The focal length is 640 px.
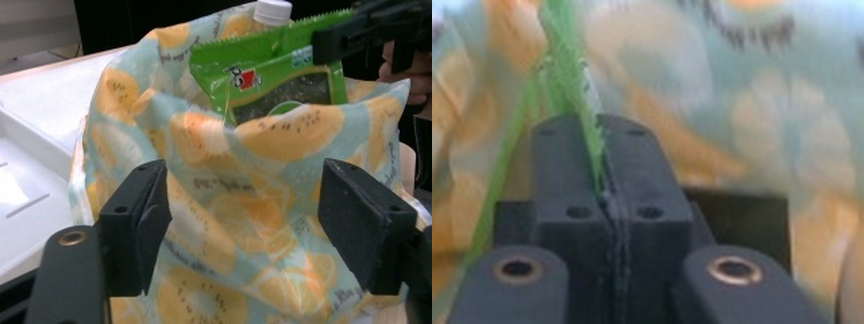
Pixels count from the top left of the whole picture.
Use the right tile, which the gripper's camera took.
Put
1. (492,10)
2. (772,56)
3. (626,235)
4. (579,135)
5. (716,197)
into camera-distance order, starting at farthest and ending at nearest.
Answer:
1. (716,197)
2. (492,10)
3. (772,56)
4. (579,135)
5. (626,235)

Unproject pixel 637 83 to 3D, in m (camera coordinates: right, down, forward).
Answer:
(-0.004, -0.026, 0.210)

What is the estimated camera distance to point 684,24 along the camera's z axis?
0.19 metres

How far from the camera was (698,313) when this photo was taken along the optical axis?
0.07m

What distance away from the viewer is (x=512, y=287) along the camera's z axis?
0.07 meters

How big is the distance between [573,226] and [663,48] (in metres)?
0.12

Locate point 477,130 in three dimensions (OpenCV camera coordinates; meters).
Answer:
(-0.061, -0.011, 0.221)

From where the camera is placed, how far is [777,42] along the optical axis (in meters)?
0.17

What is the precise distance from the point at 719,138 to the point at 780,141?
2.5 centimetres

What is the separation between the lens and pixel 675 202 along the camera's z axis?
93mm

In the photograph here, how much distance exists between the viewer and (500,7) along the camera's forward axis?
8.04 inches

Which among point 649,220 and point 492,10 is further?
point 492,10

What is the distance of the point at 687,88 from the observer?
0.20m

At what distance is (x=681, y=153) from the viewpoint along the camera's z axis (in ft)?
0.73

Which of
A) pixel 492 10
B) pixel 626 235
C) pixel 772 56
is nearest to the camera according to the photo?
pixel 626 235

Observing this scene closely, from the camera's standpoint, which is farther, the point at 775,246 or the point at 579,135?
the point at 775,246

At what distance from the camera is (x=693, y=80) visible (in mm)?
201

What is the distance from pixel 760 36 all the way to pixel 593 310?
4.23 inches

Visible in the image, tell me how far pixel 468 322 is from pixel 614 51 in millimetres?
152

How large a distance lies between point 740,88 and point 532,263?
12.7cm

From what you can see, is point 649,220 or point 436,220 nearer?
point 649,220

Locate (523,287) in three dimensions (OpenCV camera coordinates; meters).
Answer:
(-0.014, 0.014, 0.071)
